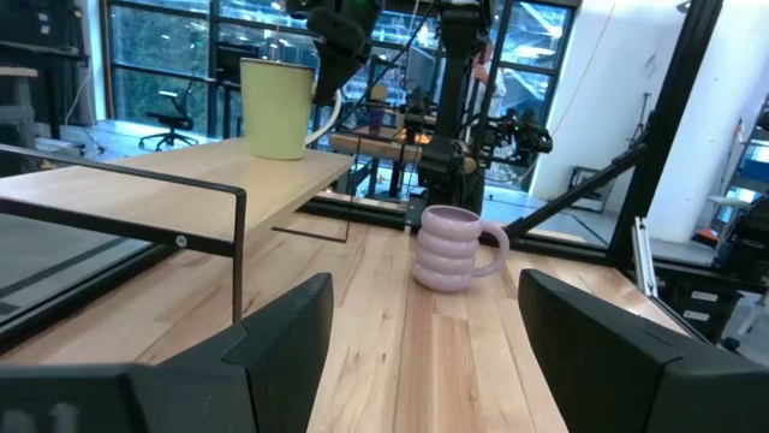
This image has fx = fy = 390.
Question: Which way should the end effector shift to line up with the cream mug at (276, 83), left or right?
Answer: Left.

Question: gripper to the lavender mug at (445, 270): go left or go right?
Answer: Right.

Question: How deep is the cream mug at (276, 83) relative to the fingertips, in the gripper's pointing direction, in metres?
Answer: 0.396m.

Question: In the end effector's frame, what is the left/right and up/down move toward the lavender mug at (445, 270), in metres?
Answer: Right 0.066m and down 0.191m.

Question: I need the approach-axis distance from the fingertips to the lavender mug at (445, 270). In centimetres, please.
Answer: 38.4cm.

